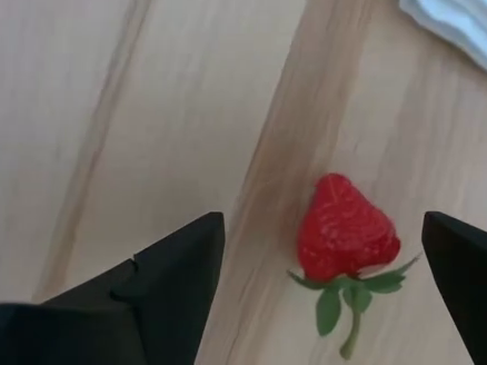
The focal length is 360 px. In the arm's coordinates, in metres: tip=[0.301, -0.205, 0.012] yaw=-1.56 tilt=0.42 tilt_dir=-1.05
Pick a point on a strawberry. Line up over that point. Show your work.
Strawberry: pixel (347, 232)
Where the gripper would land: (327, 231)
Error right in the image ≈ 0.003 m
Error up in the image ≈ 0.001 m
Image right, in the arm's axes = (cos(yaw), sin(yaw)) = (cos(-1.56), sin(-1.56)) = (0.011, -1.000)
Image up, in the arm's axes = (-sin(yaw), cos(yaw)) = (1.000, 0.011)
Move = error right × image right + error up × image up = 0.003 × (0.011, -1.000) + 0.001 × (1.000, 0.011) = (0.001, -0.003) m
Goal = tip + move = (0.301, -0.205) + (0.001, -0.003) = (0.302, -0.208) m
Distance to move = √(0.001² + (-0.003)²) = 0.003 m
Lined up to begin with (within 0.02 m)? 0.003 < 0.02, so yes
